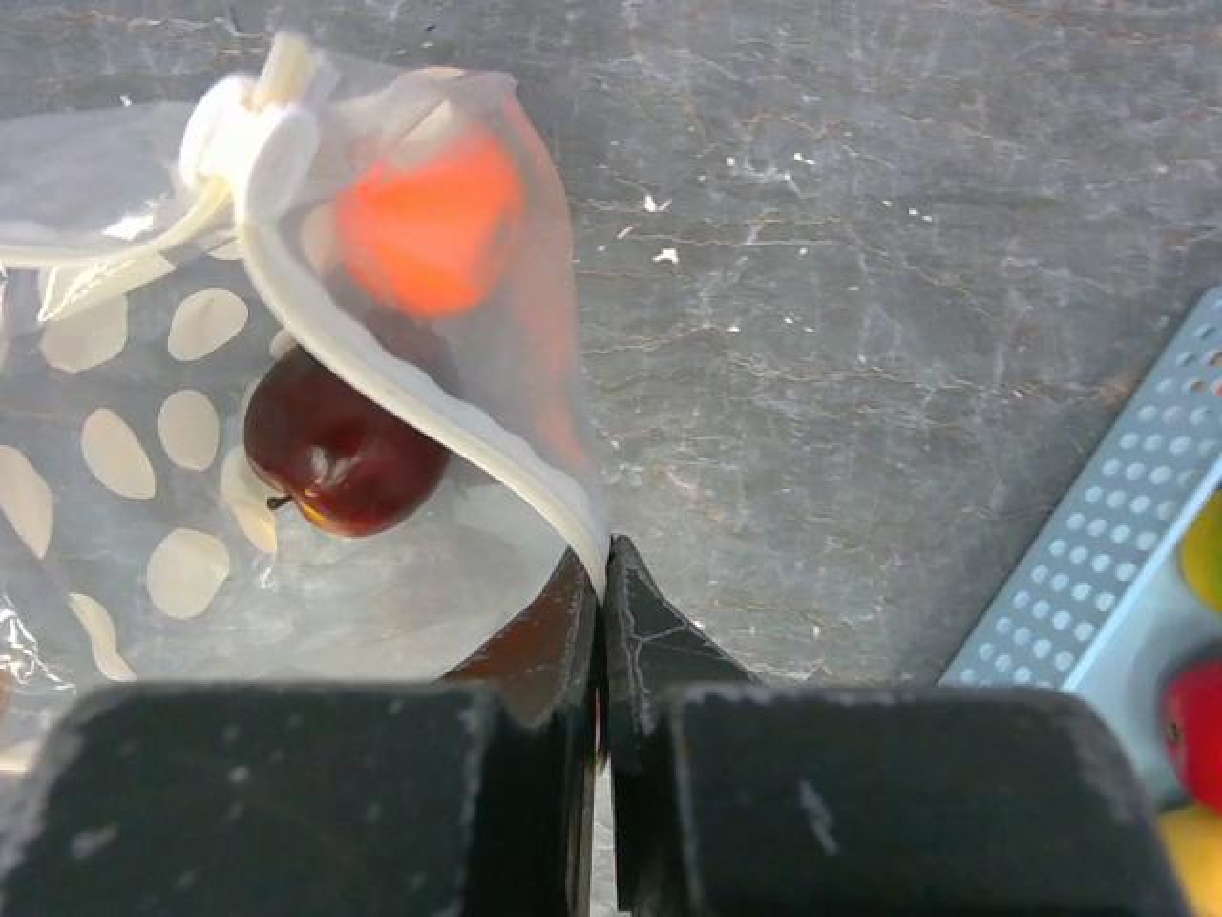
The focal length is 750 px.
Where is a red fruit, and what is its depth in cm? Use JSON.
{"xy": [1194, 692], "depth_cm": 34.7}
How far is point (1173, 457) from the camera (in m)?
0.308
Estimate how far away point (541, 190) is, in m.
0.341
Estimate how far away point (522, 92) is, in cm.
33.7
